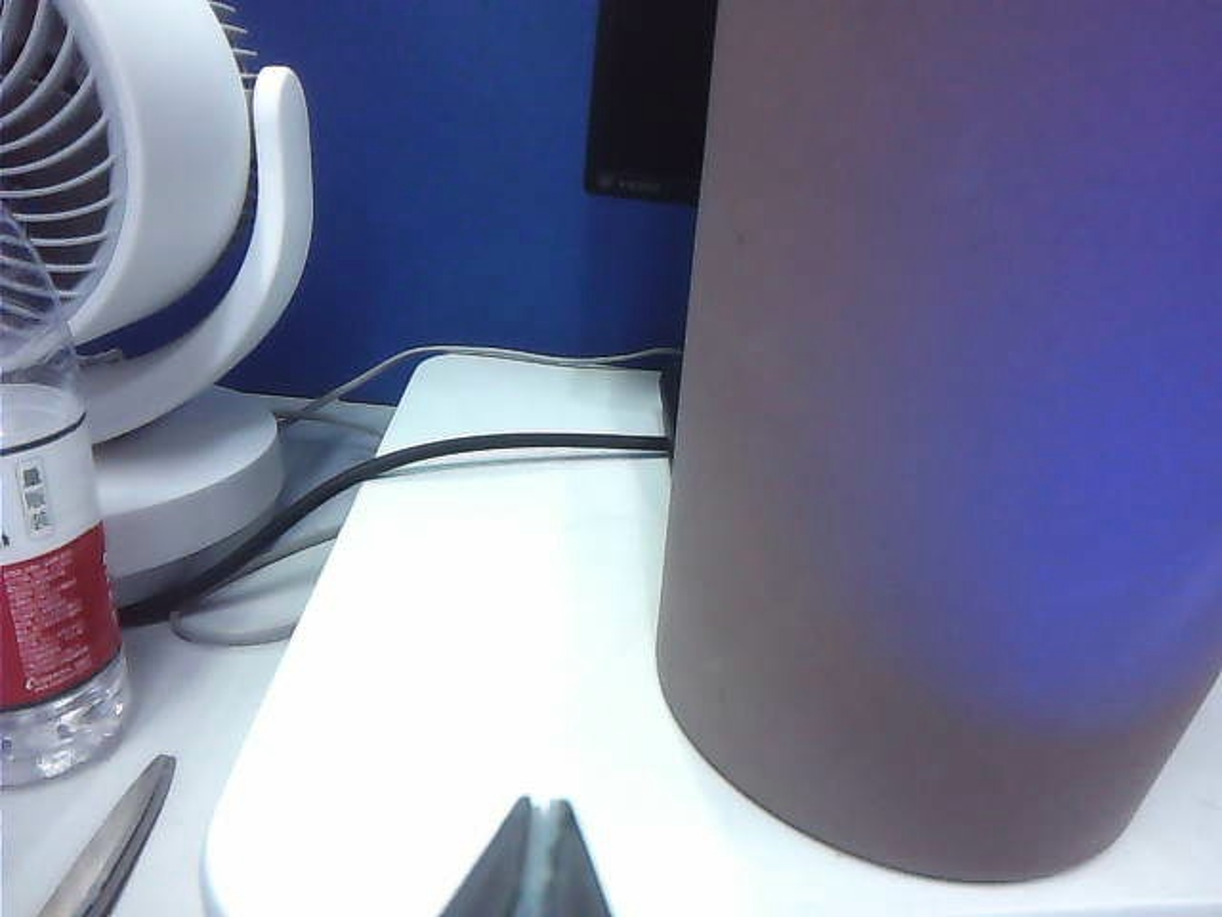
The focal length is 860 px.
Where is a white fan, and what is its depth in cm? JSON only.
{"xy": [136, 191], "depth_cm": 32.6}
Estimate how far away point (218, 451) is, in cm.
41.7
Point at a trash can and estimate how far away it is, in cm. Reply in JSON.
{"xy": [955, 442], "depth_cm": 18.9}
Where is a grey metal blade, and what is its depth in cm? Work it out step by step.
Position in the image: (105, 841)
Edges: (96, 831), (137, 859)
Size in the image = sqrt((137 - 96)^2 + (859 - 831)^2) = 50 px
Physical size: about 1.7 cm
Distance from the camera = focal length * physical size / size in the image = 860 * 1.7 / 50 = 29.2 cm
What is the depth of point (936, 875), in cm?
24.5
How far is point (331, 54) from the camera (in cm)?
54.5
